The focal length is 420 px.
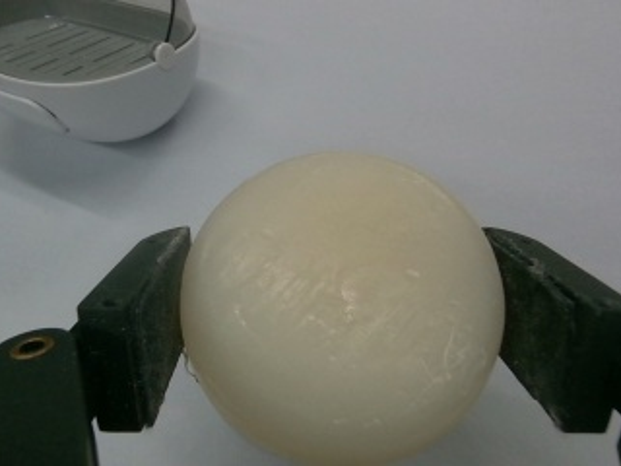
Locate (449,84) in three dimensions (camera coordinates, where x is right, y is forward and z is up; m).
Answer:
(0.069, 0.210, 0.074)

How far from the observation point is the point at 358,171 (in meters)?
0.088

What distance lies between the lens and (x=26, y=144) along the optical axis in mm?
221

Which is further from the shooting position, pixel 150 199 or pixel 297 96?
pixel 297 96

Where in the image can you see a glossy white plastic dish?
(65, 66)

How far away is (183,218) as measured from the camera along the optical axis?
0.183 meters

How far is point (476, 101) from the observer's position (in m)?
0.202

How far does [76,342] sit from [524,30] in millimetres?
254

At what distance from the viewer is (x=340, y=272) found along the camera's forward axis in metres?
0.077

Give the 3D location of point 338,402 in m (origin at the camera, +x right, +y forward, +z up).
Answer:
(0.005, 0.069, -0.028)

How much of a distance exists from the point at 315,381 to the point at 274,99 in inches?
6.92

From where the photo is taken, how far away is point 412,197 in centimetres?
8.6

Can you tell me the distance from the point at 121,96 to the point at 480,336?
16.0cm

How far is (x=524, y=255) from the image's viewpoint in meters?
0.084

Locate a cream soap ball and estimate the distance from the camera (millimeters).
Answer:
[342, 309], 74 millimeters

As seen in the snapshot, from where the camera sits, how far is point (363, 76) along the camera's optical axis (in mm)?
220

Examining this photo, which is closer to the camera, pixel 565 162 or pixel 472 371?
pixel 472 371
